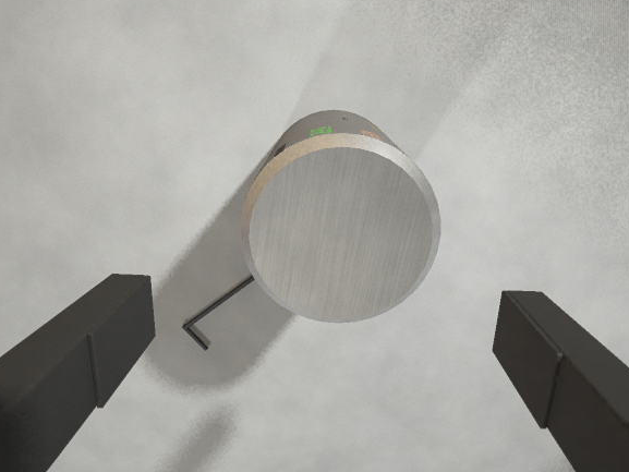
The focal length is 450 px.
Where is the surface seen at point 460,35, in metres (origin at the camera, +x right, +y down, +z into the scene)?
(0.078, -0.107, 0.241)

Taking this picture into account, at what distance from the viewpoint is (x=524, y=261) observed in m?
0.28

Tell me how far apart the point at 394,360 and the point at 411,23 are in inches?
8.25

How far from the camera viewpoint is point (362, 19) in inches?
9.39

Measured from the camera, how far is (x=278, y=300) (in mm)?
174

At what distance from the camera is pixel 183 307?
0.30 meters

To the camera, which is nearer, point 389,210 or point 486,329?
point 389,210

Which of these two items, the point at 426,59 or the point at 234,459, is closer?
the point at 426,59

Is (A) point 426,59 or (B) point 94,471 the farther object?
(B) point 94,471

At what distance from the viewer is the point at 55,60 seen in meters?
0.25

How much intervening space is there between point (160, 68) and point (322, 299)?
0.16m

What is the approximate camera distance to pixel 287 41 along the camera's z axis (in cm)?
24.3

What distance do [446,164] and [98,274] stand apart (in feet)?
0.74

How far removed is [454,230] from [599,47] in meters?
0.12

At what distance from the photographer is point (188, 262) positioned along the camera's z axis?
28.7 cm

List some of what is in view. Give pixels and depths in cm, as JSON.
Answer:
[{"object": "hex key", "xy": [213, 307], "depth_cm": 29.5}, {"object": "can", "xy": [339, 220], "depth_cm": 16.1}]

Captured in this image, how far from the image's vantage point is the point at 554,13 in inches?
9.31

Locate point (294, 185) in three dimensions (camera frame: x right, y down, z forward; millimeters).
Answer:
(-7, -17, 157)
